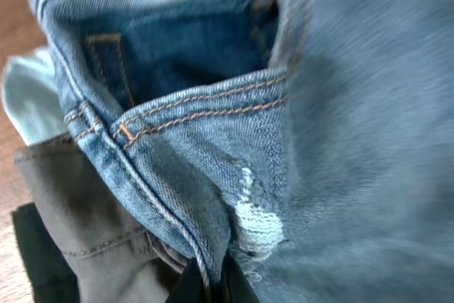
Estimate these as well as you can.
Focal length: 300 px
How would the gripper need to translate, in its own coordinates, for its tips to touch the black garment located at (59, 292) in metres? Number only. Positive means right and down and forward.
Answer:
-0.067, 0.036, 0.023
